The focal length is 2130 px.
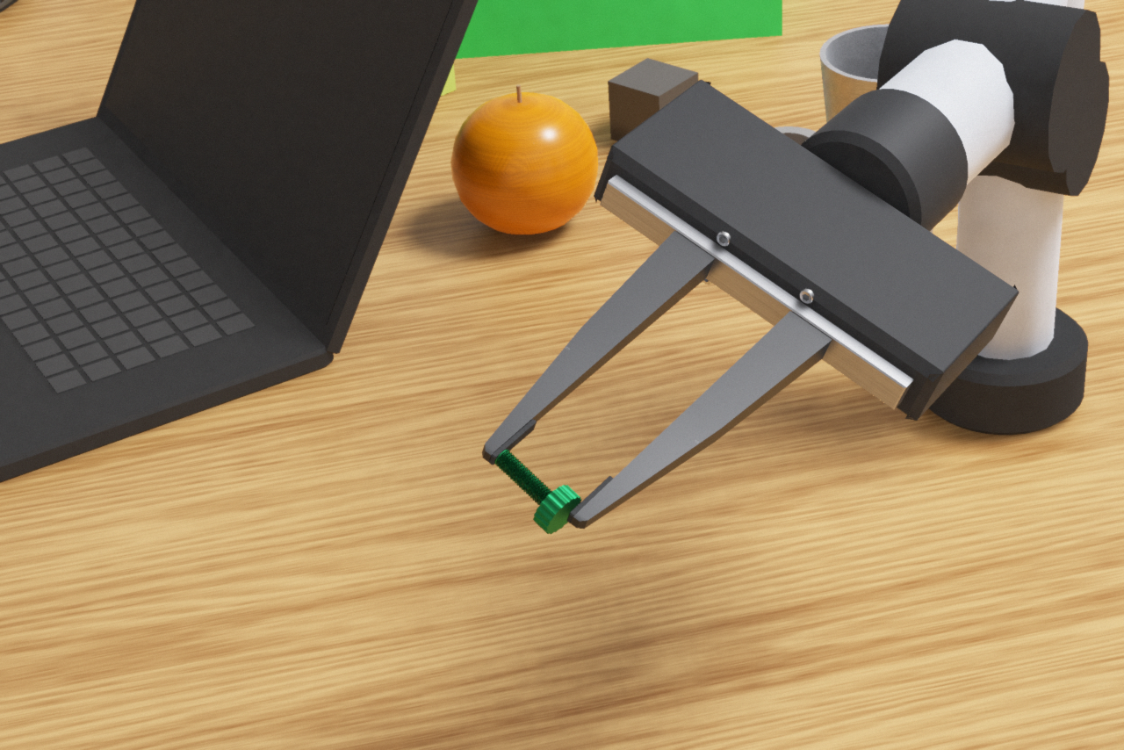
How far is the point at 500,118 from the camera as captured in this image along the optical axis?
1.191 meters

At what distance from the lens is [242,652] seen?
3.061 feet

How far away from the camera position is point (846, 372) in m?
0.697

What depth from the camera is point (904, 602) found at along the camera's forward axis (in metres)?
0.934

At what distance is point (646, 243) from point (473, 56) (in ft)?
0.946

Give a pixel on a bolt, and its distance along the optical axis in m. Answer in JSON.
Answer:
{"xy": [547, 500], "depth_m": 0.615}

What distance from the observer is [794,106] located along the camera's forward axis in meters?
1.350

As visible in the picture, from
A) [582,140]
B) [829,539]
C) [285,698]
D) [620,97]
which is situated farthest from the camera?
[620,97]

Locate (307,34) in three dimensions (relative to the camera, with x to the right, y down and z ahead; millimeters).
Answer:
(-141, -188, 1179)

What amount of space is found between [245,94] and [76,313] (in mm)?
163

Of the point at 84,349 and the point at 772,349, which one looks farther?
the point at 84,349

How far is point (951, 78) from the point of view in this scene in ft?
2.545

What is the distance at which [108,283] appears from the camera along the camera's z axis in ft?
3.897

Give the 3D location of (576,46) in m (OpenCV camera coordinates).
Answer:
(0.010, -0.222, 1.441)

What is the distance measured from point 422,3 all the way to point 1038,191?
329 mm

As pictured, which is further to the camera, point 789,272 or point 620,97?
point 620,97

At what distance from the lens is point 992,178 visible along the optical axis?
978mm

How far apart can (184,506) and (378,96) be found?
0.792 ft
